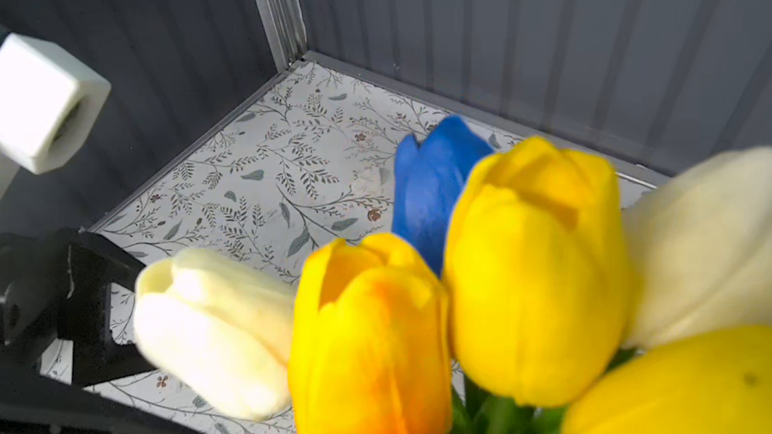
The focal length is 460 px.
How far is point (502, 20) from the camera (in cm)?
48.6
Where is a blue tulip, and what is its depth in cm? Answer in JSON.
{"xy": [426, 182], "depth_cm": 10.5}
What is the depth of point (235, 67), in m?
0.699
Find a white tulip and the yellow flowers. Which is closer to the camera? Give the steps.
White tulip: at (214, 330), depth: about 9.7 cm
Yellow flowers: at (533, 274), depth: about 7.2 cm
Comparison: 7.2 < 9.7
Closer to the camera: yellow flowers
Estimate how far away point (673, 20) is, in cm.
38.4
